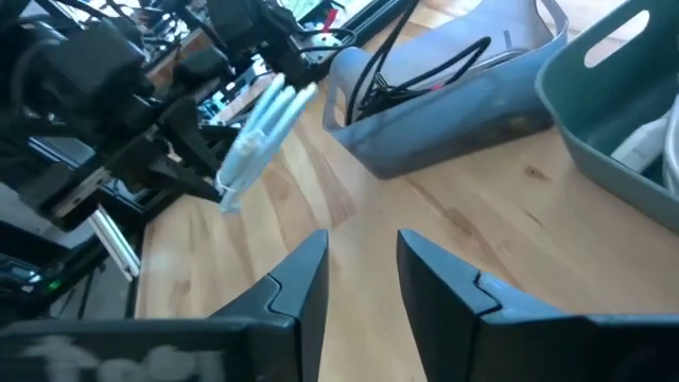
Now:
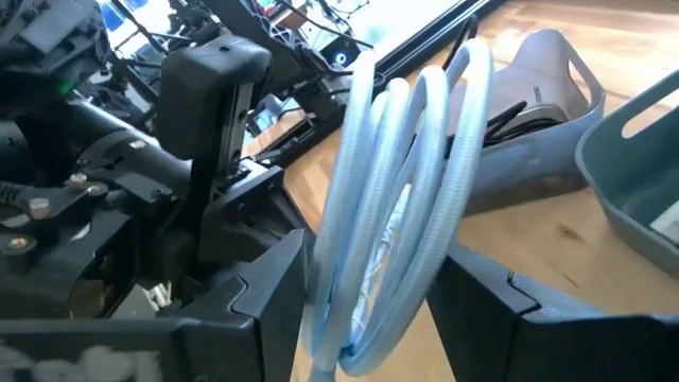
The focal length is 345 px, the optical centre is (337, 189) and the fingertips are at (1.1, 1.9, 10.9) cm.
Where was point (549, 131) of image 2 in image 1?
[510, 63]
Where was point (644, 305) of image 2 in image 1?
[608, 244]
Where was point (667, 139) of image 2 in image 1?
[631, 69]
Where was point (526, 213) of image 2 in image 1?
[493, 157]
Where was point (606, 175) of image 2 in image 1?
[569, 108]
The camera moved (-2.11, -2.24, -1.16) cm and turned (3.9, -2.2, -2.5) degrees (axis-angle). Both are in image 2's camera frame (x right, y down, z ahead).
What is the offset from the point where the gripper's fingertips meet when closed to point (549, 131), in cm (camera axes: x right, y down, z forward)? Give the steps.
In image 1: (510, 63)
Lens distortion: small
Without the rotation = (510, 63) rotated by (-3.9, 2.2, 2.5) degrees = (528, 95)
Disparity in y = 95 - 131 = -36 px
Pixels from centre = 95 - 189 = -94 px
Depth = (focal length * move down - pixels from centre * move ahead) / disparity = (345 * (-2.24) - (-94) * (-1.16)) / (-36) = (-772.8 - 109.04) / (-36) = -881.84 / (-36) = 24.5 cm
Right of the camera ≈ 15.2 cm
Down from the camera ≈ -4.2 cm
From the fingertips = (right, down, depth) - fingertips = (15.2, -4.2, 24.5) - (1.1, 1.9, 10.9) = (14.1, -6.1, 13.6) cm
Between the fingers? no
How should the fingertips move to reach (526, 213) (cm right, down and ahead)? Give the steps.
In image 1: (493, 157)
Lens distortion: small
Without the rotation = (493, 157) rotated by (-3.9, 2.2, 2.5) degrees = (509, 187)
Disparity in y = 187 - 213 = -26 px
Pixels from centre = 187 - 189 = -2 px
Depth = (focal length * move down - pixels from centre * move ahead) / disparity = (345 * (-2.24) - (-2) * (-1.16)) / (-26) = (-772.8 - 2.32) / (-26) = -775.12 / (-26) = 29.8 cm
Right of the camera ≈ 16.5 cm
Down from the camera ≈ 2.1 cm
From the fingertips = (right, down, depth) - fingertips = (16.5, 2.1, 29.8) - (1.1, 1.9, 10.9) = (15.4, 0.2, 18.9) cm
Between the fingers? no
